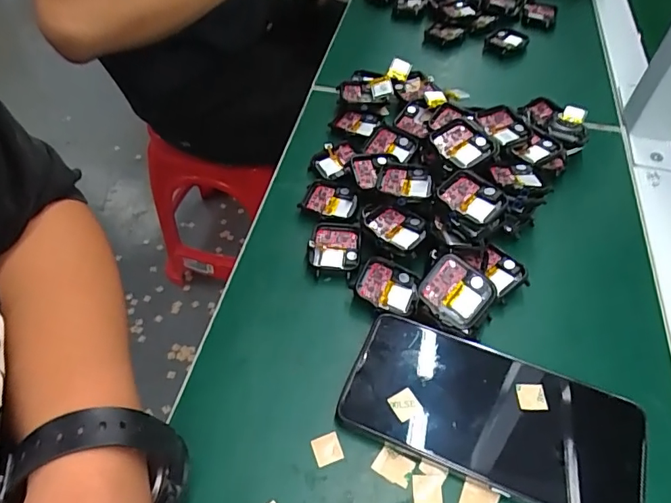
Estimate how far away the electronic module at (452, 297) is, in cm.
31.5
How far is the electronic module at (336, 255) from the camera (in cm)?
36.2
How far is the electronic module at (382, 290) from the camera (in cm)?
33.9
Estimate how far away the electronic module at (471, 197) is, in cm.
34.4
